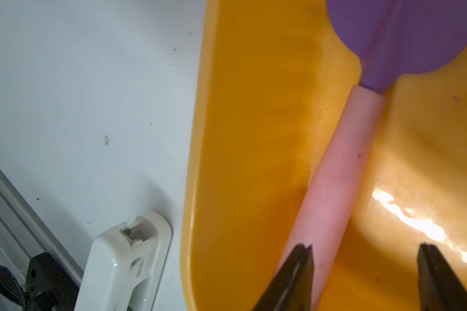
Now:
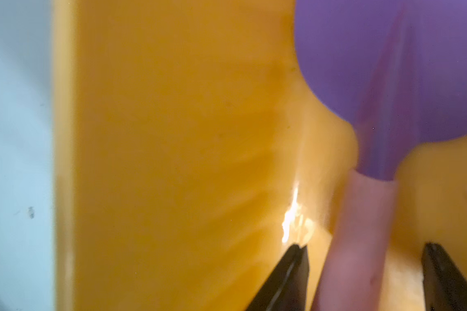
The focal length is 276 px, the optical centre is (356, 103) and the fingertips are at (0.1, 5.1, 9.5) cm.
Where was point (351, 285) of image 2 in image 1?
[344, 155]
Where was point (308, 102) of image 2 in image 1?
[335, 42]
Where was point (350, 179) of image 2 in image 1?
[354, 90]
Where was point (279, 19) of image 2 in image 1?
out of view
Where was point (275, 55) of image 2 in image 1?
out of view
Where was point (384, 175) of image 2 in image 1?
[376, 88]
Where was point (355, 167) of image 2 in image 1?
[358, 84]
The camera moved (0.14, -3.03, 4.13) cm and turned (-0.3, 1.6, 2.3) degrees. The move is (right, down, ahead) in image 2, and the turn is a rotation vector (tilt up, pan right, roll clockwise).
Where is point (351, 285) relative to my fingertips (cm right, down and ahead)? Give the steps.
Match in image 1: (344, 155)
Lens distortion: small
Corrected for the turn = (344, 155) rotated by (0.3, -1.6, -2.3) degrees = (338, 154)
Disparity in y = 154 - 285 = -131 px
Pixels from centre = 154 - 103 = 51 px
Depth = (focal length × move down - pixels from centre × move ahead) / disparity = (276 × (-3.03) - 51 × 4.13) / (-131) = (-836.28 - 210.63) / (-131) = -1046.91 / (-131) = 8.0 cm
Right of the camera ≈ -0.2 cm
Down from the camera ≈ 4.9 cm
Offset = (right, down, depth) - fingertips = (-0.2, 4.9, 8.0) - (0.1, 5.1, 9.5) = (-0.3, -0.2, -1.5) cm
Between the fingers? yes
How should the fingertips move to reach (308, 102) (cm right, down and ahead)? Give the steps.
Match in image 1: (335, 42)
Lens distortion: small, but non-square pixels can throw off triangulation
Depth by eye ≈ 10.1 cm
Right of the camera = (x - centre x) × depth / focal length = (308 - 356) × 10.1 / 276 = -1.8 cm
Down from the camera = (y - centre y) × depth / focal length = (102 - 103) × 10.1 / 276 = 0.0 cm
Offset = (right, down, depth) - fingertips = (-1.8, 0.0, 10.1) - (0.1, 5.1, 9.5) = (-1.9, -5.1, 0.6) cm
Between the fingers? no
